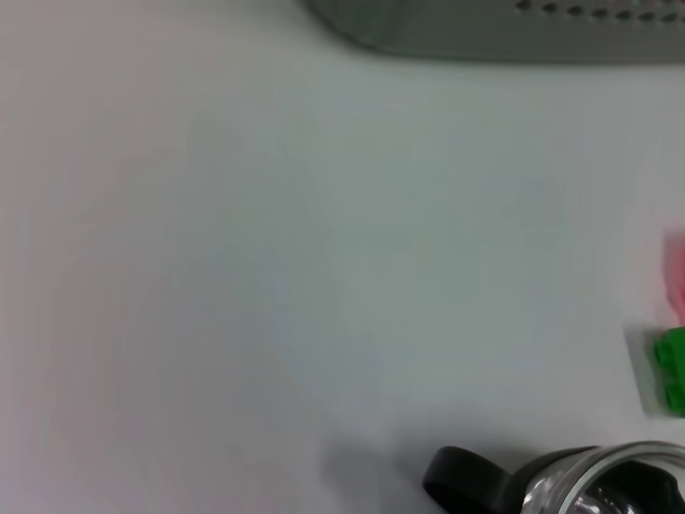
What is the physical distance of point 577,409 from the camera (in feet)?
0.743

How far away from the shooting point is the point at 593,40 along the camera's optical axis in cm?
25.0

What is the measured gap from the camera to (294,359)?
20.3 cm

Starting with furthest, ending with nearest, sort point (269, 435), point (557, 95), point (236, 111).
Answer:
1. point (557, 95)
2. point (236, 111)
3. point (269, 435)

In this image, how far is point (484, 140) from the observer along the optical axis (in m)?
0.251

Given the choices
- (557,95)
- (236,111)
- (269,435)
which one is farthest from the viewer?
(557,95)

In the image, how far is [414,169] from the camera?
23.8 centimetres

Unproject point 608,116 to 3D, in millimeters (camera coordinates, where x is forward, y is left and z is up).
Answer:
(274, -113, 60)

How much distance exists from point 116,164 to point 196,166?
2.5 centimetres

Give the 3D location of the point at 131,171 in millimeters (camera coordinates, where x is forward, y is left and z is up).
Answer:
(206, 64, 28)

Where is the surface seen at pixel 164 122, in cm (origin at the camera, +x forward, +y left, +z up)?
(21.4, 5.6, 4.5)

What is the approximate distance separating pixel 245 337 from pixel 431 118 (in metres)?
0.111

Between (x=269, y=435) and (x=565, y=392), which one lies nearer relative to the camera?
(x=269, y=435)

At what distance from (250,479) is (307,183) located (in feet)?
0.318

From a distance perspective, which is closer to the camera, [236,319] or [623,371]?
[236,319]

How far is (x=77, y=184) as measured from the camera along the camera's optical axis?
20.0cm

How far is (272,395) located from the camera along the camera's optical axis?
0.197 meters

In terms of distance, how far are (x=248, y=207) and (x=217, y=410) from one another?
66mm

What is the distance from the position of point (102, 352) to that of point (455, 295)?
0.116m

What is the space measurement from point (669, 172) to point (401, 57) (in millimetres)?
123

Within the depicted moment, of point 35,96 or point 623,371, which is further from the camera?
point 623,371

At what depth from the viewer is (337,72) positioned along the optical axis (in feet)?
0.789

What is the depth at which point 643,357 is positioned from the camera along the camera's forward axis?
0.791 ft
